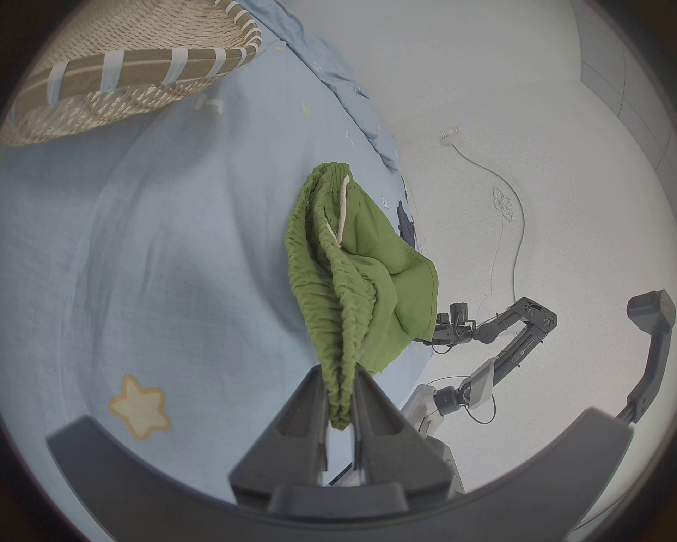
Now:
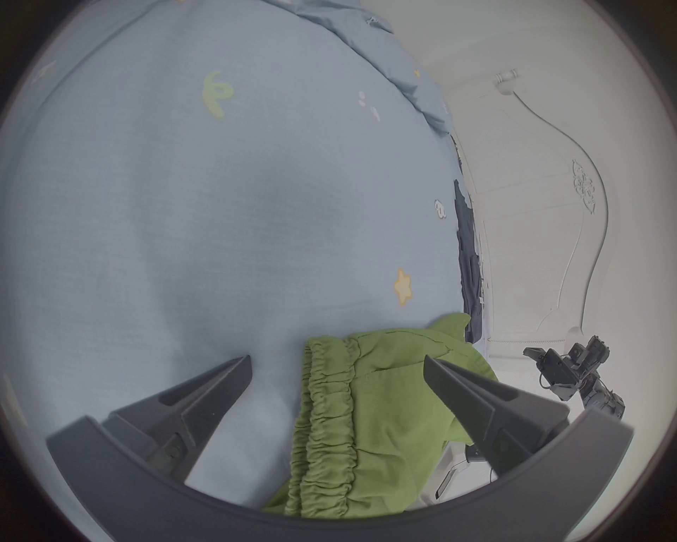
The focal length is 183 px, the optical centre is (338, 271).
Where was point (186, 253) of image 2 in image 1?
[303, 143]
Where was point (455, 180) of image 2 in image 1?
[400, 201]
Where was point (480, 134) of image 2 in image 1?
[423, 175]
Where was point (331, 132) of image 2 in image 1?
[335, 141]
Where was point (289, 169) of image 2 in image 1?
[324, 144]
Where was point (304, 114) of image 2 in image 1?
[327, 131]
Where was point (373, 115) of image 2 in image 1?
[350, 143]
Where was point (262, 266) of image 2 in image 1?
[318, 160]
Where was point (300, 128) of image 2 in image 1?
[326, 135]
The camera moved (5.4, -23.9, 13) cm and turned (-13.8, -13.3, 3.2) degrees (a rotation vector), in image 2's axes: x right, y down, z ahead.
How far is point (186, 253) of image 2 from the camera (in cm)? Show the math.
In image 1: (303, 143)
Lens distortion: too large to triangulate
Estimated depth ≈ 6.9 cm
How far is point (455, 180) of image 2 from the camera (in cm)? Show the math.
In image 1: (400, 201)
Lens distortion: too large to triangulate
Estimated depth ≈ 51.7 cm
